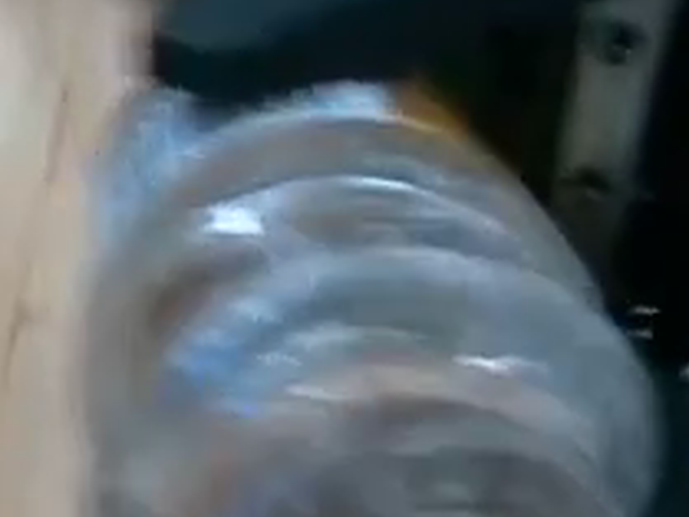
[request] Distance of the surface at (417, 288) from the lens?
[reply] around 6.9 centimetres
[request] Looking at this photo, what's the depth of the jar at (367, 429)?
[reply] around 6.3 centimetres
[request] How far is the surface at (347, 103) from me, looking through this camera?
[reply] around 8.6 centimetres
[request] Say whether the surface at (370, 456) sits closer to the lens than the surface at (476, 14) does. Reply YES or NO.
[reply] YES
